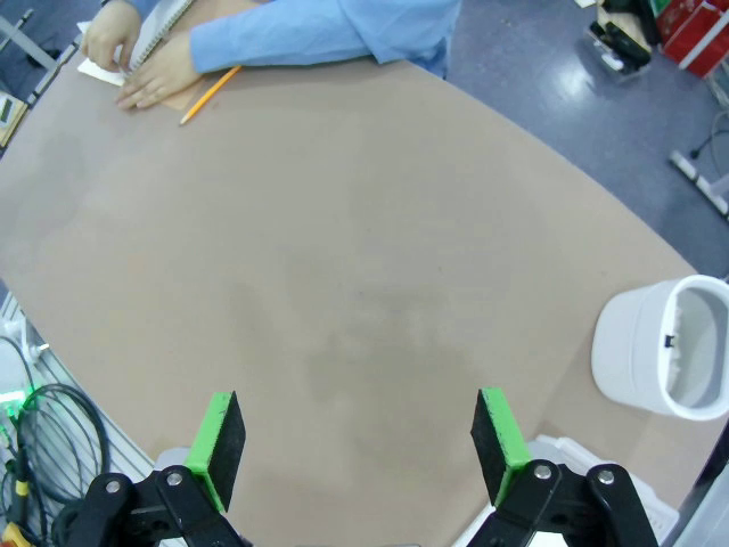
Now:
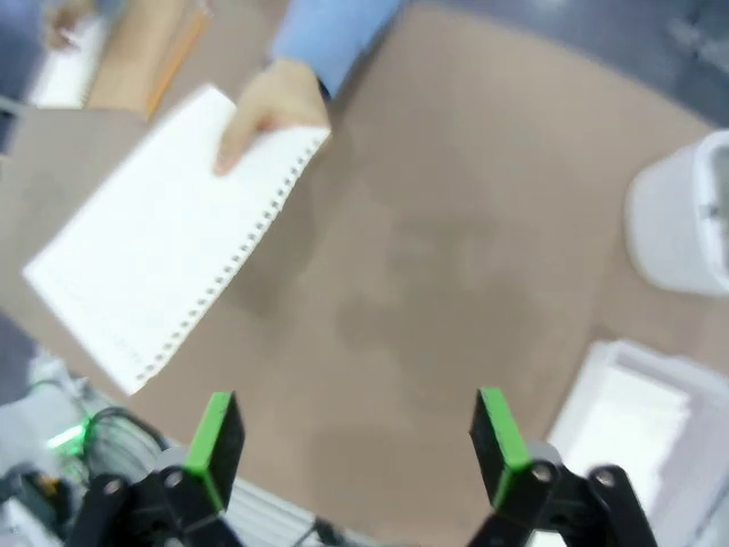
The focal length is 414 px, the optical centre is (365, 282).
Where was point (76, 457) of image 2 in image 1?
[10, 421]
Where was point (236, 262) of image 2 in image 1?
moved
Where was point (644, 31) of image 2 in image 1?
[647, 159]
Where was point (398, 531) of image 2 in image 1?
out of view
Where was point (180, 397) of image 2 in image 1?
[142, 394]
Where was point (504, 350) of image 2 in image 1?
[459, 425]
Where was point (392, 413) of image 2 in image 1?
[344, 459]
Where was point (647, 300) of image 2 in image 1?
[595, 407]
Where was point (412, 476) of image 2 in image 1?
[349, 522]
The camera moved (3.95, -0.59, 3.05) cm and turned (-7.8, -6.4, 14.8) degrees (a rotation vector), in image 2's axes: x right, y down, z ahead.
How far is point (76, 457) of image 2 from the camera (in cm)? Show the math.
Match in image 1: (10, 421)
Lens distortion: too large to triangulate
Estimated depth ≈ 61.8 cm
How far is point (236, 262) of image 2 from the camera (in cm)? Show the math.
Match in image 1: it moved, so can't triangulate
Estimated depth ≈ 24.1 cm
